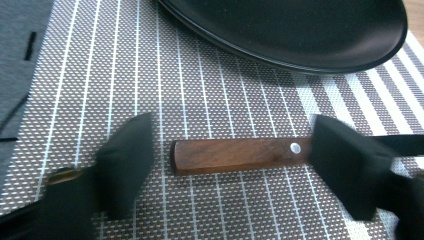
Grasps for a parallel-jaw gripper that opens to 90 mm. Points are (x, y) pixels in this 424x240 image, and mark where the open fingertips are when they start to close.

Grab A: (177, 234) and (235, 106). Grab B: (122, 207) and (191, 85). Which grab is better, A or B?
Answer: A

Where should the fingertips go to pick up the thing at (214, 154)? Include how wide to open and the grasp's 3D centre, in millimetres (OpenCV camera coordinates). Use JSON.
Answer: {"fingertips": [[235, 124], [249, 196]], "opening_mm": 38, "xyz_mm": [15, 19, 111]}

